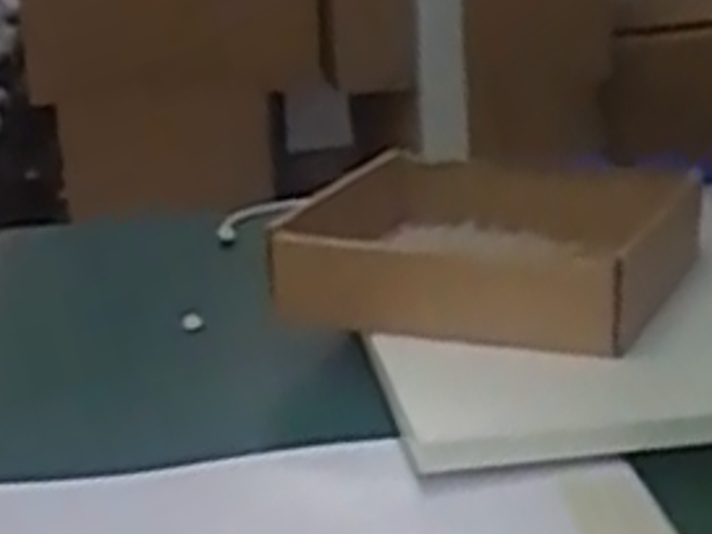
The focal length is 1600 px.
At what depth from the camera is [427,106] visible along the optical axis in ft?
3.61

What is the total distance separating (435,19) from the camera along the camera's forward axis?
104.2 centimetres

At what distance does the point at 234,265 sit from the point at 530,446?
0.45 metres

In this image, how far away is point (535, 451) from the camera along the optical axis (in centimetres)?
73.0

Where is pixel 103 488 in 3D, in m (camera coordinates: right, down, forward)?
(-0.118, 0.104, 0.766)

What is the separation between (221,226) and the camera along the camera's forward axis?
44.03 inches

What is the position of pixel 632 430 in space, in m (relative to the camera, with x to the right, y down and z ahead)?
(0.128, 0.076, 0.736)

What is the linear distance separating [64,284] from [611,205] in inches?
15.94

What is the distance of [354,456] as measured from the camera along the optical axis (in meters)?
0.77

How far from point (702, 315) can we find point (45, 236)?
495 mm

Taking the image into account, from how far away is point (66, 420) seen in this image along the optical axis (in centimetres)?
123.4

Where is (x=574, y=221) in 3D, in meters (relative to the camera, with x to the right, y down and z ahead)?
(0.138, -0.029, 0.999)

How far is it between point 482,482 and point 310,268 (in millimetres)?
209

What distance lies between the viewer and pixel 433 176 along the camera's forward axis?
3.292 feet

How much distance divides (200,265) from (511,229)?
25.1cm

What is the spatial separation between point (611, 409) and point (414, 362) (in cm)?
13.2

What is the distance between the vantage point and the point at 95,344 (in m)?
1.19

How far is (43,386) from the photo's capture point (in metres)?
1.21
